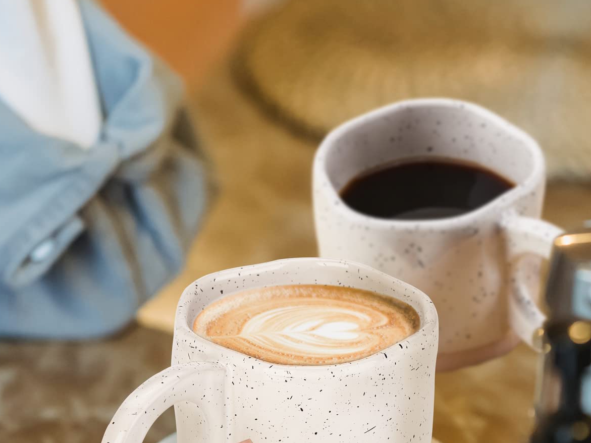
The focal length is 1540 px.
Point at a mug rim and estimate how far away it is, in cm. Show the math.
Position in the image: (276, 266)
Edge pixels: (174, 315), (436, 310)
Span in pixels = sqrt((436 - 174)**2 + (315 - 310)**2) = 262 px
Physical span ~ 8.6 cm
Distance from the camera = focal length * physical span / span in pixels = 1540 * 8.6 / 262 = 50.5 cm
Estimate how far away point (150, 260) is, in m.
0.722
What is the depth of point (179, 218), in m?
0.749
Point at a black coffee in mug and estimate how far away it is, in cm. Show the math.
Position in the image: (424, 189)
Edge pixels: (339, 193), (513, 183)
Span in pixels = sqrt((513 - 339)**2 + (193 - 183)**2) = 174 px
Physical span ~ 7.0 cm
Distance from the camera = focal length * physical span / span in pixels = 1540 * 7.0 / 174 = 62.0 cm
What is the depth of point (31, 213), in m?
0.658
